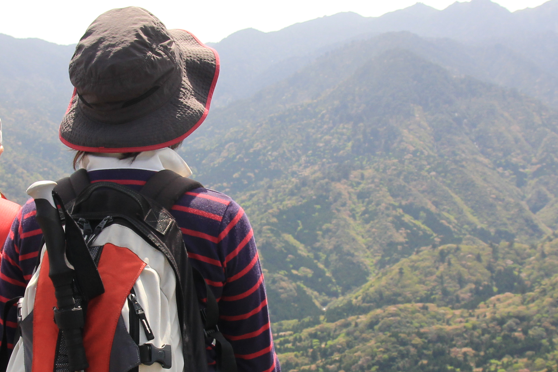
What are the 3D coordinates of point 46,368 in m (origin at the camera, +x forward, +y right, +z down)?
(2.05, -0.71, 0.56)

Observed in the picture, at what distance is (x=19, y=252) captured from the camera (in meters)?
2.43

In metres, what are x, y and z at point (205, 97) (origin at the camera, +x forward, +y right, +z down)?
(2.61, -0.28, -0.32)

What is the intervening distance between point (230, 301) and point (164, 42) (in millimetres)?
902

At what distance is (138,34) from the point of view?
7.62 ft

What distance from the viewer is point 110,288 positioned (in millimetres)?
2019

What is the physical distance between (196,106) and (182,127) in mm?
137

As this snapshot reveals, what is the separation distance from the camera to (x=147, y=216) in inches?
84.9

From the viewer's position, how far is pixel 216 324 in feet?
7.60

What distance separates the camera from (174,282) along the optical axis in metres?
2.14

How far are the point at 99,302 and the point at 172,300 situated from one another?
231 millimetres

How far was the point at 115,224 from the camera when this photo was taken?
84.4 inches

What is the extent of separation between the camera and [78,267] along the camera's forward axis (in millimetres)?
2034

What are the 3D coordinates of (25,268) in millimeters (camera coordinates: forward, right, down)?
(2438, -916, 298)

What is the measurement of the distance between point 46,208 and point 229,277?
0.64 m

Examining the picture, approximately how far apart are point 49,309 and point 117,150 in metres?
0.57

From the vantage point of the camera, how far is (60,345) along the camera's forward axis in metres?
2.02
